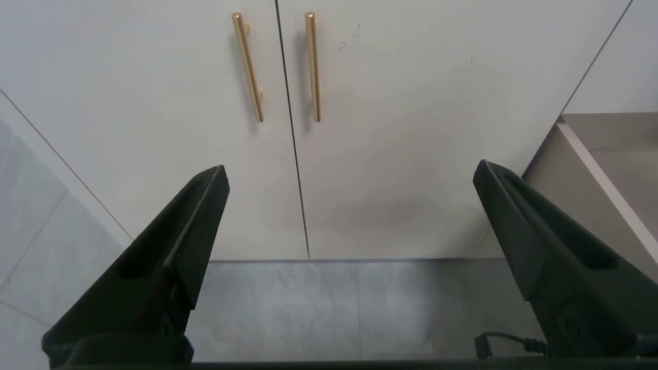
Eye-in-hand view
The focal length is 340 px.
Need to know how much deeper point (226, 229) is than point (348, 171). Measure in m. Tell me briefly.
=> The gap is 0.133 m.
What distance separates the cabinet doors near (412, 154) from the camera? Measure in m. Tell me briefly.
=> I'd say 0.546 m.
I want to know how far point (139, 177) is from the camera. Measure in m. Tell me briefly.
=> Its depth is about 0.584 m.
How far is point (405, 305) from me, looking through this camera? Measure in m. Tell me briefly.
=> Roughly 0.835 m.
